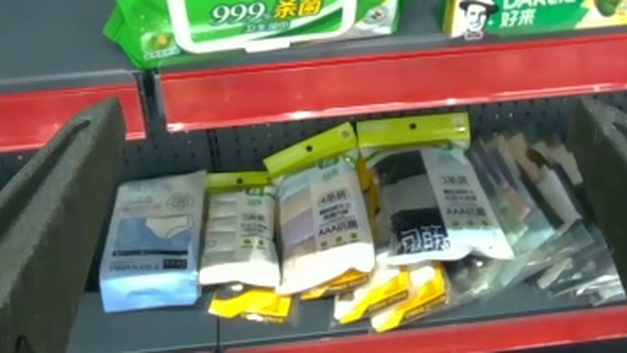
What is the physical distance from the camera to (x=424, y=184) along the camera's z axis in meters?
0.742

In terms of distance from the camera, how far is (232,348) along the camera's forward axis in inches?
27.80

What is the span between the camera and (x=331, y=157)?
0.791 meters

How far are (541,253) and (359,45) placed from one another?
48.6 cm

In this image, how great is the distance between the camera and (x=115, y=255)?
732mm

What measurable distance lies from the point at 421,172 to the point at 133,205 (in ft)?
1.251

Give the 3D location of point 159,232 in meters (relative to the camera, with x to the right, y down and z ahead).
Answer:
(-0.198, 0.071, 0.750)

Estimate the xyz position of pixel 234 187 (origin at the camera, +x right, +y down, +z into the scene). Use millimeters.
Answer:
(-113, 16, 820)

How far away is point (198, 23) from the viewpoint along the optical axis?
340 millimetres

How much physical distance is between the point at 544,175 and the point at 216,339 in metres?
0.490

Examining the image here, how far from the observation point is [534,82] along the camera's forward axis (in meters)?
0.407

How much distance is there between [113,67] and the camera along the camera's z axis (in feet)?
1.248

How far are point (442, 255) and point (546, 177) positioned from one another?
0.237 meters

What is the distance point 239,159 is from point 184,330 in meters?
0.250

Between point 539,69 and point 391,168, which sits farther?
point 391,168

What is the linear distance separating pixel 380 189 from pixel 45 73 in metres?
0.457

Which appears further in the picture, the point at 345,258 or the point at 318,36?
the point at 345,258

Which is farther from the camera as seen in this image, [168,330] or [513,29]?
[168,330]

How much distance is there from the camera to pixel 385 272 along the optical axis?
705 millimetres

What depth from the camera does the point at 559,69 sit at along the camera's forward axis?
1.337 ft

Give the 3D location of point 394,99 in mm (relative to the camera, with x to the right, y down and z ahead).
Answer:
(54, -52, 395)
